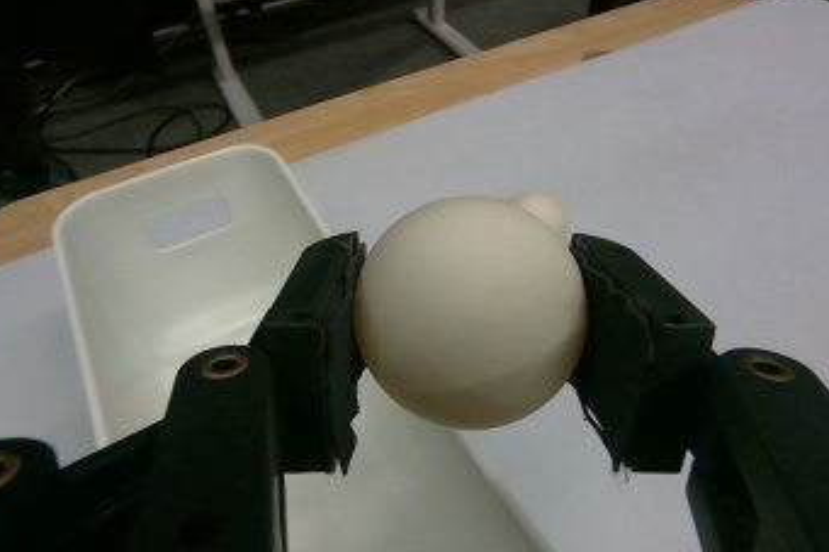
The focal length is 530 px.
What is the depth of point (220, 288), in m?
0.29
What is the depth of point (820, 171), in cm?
37.0
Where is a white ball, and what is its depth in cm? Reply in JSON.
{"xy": [470, 300], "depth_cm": 8.1}
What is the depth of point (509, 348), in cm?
8.1
